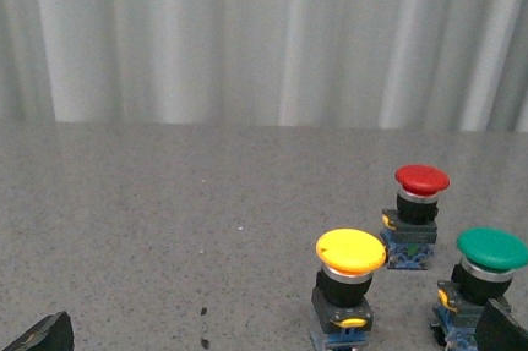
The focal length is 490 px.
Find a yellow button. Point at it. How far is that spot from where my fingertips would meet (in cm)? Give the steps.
Where the fingertips would meet: at (264, 324), depth ≈ 10.2 cm
Yellow button: at (350, 251), depth ≈ 27.2 cm
Forward = object depth − fingertip depth = 27.2 − 10.2 = 17.0 cm
Right of the fingertips ≈ 6.3 cm
Down from the fingertips ≈ -0.5 cm
Straight-line distance = √(forward² + right² + down²) = √(17.0² + 6.3² + (-0.5)²) = 18.1 cm
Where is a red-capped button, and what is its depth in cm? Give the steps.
Pixel: (422, 180)
Opposite edges: (397, 179), (448, 179)
Size in pixels = 448 − 397 = 51 px
Real size ≈ 3.6 cm
Depth = focal length × real size / size in pixels = 490 × 3.6 / 51 = 34.6 cm
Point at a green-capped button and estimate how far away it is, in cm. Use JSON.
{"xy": [493, 250], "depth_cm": 27.4}
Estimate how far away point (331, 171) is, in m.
0.56
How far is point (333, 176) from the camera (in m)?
0.54
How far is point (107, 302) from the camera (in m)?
0.35
